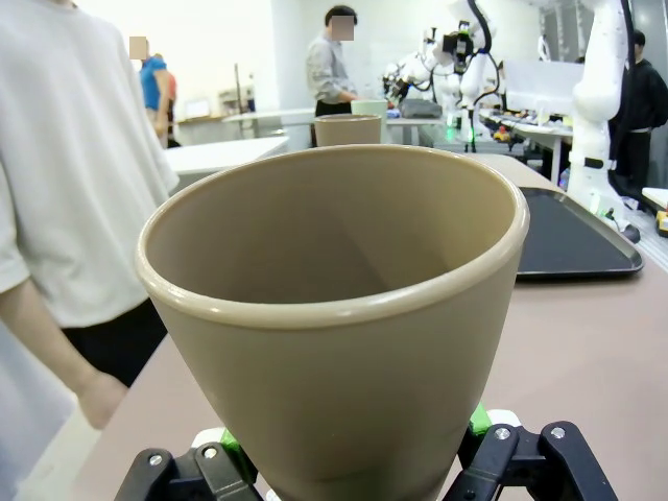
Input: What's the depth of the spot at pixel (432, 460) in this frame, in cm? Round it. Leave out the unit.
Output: 9
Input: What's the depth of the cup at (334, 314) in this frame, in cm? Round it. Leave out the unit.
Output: 5
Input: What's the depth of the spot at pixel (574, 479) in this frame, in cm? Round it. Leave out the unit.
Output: 7
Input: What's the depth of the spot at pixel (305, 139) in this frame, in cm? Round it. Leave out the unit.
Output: 385
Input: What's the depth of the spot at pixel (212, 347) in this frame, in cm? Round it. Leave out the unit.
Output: 6
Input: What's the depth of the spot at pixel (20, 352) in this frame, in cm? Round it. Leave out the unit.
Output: 110
